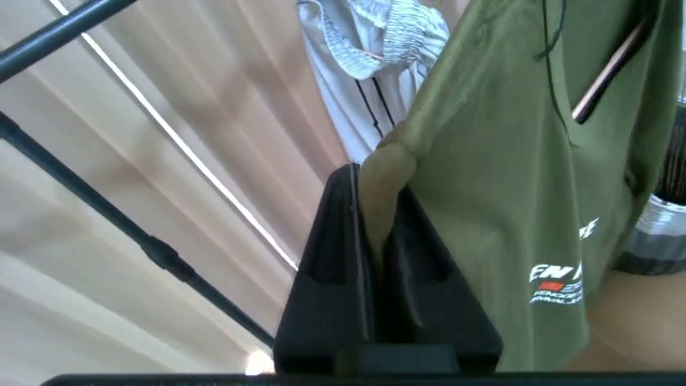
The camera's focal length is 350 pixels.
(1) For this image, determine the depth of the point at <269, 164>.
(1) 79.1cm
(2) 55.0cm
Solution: (1)
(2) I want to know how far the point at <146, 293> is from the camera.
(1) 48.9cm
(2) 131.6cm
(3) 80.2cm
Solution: (3)
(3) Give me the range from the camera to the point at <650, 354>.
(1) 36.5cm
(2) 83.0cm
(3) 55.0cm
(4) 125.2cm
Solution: (2)
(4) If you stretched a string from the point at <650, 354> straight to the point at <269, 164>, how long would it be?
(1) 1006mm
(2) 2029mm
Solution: (1)
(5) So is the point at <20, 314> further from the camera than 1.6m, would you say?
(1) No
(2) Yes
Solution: (1)
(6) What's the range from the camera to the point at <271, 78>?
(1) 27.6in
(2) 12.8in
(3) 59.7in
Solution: (1)
